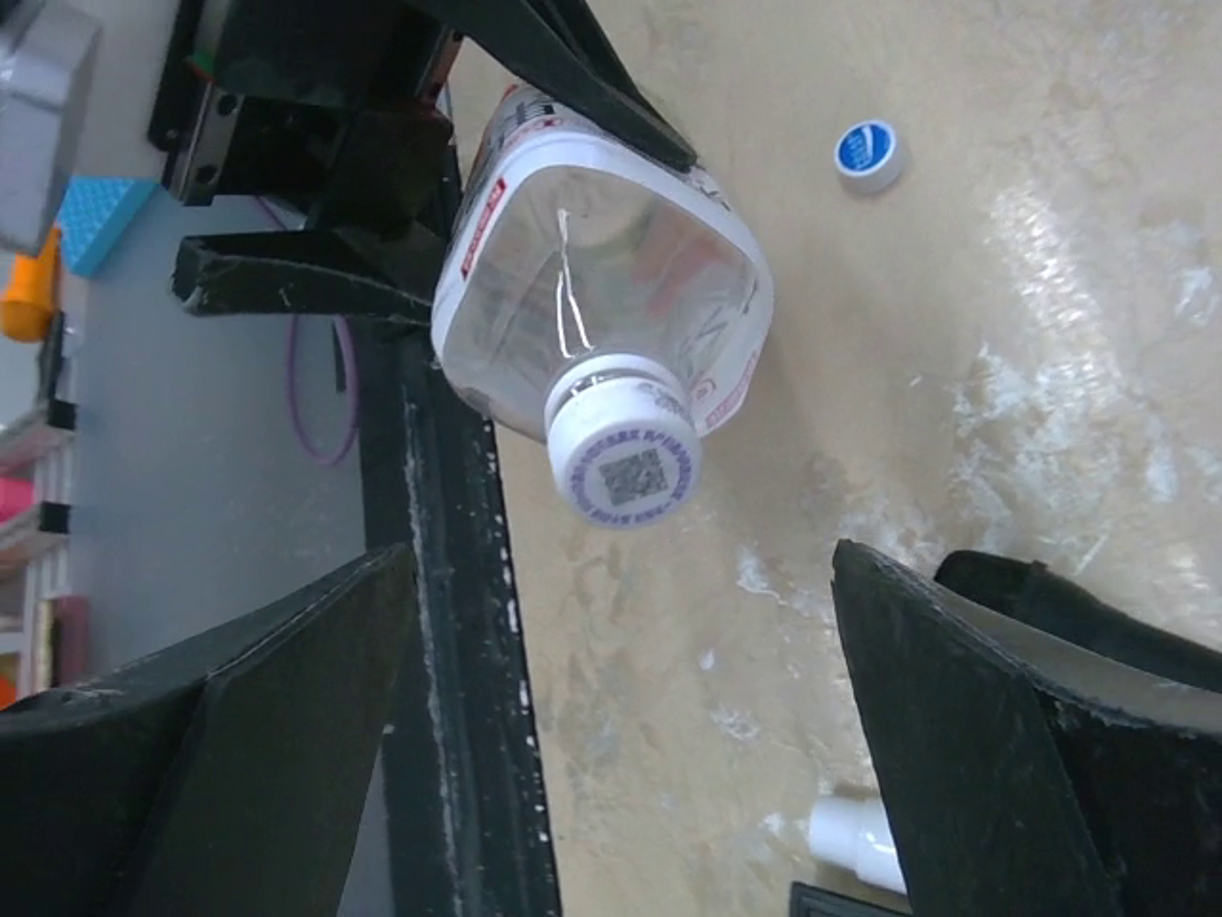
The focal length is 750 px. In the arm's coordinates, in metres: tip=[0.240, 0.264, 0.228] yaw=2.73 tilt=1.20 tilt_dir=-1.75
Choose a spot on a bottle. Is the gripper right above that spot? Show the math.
Bottle: at (604, 300)
Where the gripper would land: (870, 618)
Offset right in the picture ≈ -0.003 m
Offset up in the picture ≈ 0.057 m
Picture right, in the arm's axes = (cos(yaw), sin(yaw)) = (cos(2.73), sin(2.73)) = (-0.916, 0.400)
Picture up, in the arm's axes = (-sin(yaw), cos(yaw)) = (-0.400, -0.916)
Move = offset right × picture right + offset up × picture up = -0.003 × (-0.916, 0.400) + 0.057 × (-0.400, -0.916) = (-0.020, -0.053) m
Target = tip + move = (0.240, 0.264) + (-0.020, -0.053) = (0.220, 0.211) m
Length of the move = √((-0.020)² + (-0.053)²) = 0.057 m
Lined up (within 0.02 m)? 0.057 ≥ 0.02, so no
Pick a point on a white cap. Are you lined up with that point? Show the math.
White cap: at (621, 438)
Where the gripper would land: (870, 618)
Offset right in the picture ≈ 0.009 m (measured parallel to the ground, though from here the point appears left of the landing spot)
Offset up in the picture ≈ 0.020 m
Picture right, in the arm's axes = (cos(yaw), sin(yaw)) = (cos(2.73), sin(2.73)) = (-0.916, 0.400)
Picture up, in the arm's axes = (-sin(yaw), cos(yaw)) = (-0.400, -0.916)
Move = offset right × picture right + offset up × picture up = 0.009 × (-0.916, 0.400) + 0.020 × (-0.400, -0.916) = (-0.016, -0.015) m
Target = tip + move = (0.240, 0.264) + (-0.016, -0.015) = (0.224, 0.249) m
Length of the move = √((-0.016)² + (-0.015)²) = 0.022 m
Lined up (within 0.02 m)? 0.022 ≥ 0.02, so no
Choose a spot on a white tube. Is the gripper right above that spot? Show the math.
White tube: at (850, 831)
Where the gripper would land: (870, 618)
Offset right in the picture ≈ -0.008 m
Offset up in the picture ≈ -0.083 m
Picture right, in the arm's axes = (cos(yaw), sin(yaw)) = (cos(2.73), sin(2.73)) = (-0.916, 0.400)
Picture up, in the arm's axes = (-sin(yaw), cos(yaw)) = (-0.400, -0.916)
Move = offset right × picture right + offset up × picture up = -0.008 × (-0.916, 0.400) + (-0.083) × (-0.400, -0.916) = (0.041, 0.073) m
Target = tip + move = (0.240, 0.264) + (0.041, 0.073) = (0.281, 0.337) m
Length of the move = √(0.041² + 0.073²) = 0.084 m
Lined up (within 0.02 m)? 0.084 ≥ 0.02, so no
